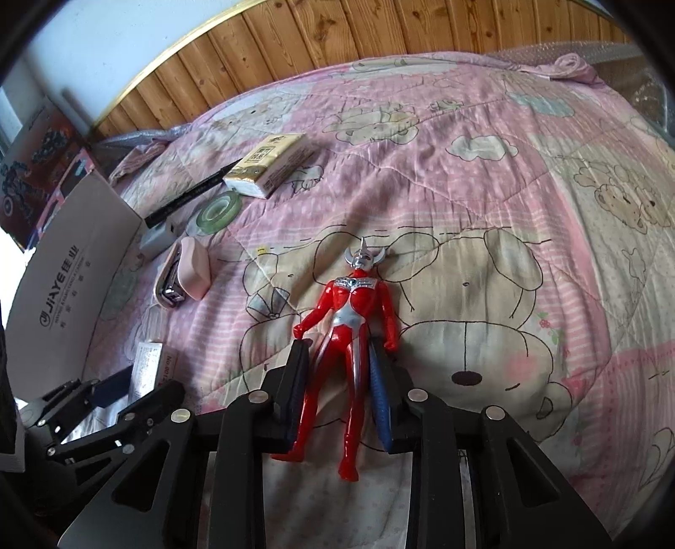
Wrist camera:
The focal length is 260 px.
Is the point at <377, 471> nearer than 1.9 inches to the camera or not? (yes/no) No
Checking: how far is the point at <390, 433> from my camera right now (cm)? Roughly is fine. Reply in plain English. Seen from the camera, the point at <390, 433> lies at a depth of 7 centimeters.
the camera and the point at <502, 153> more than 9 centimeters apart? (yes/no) Yes
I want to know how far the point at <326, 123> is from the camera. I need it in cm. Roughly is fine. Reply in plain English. The point at <326, 123> has a depth from the camera of 26 centimeters.
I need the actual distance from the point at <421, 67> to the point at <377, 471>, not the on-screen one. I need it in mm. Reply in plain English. A straight line from the point at <421, 67> to the point at <377, 471> would be 519 millimeters long.
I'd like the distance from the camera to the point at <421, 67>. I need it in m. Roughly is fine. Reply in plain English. Looking through the camera, the point at <421, 67> is about 0.32 meters away.
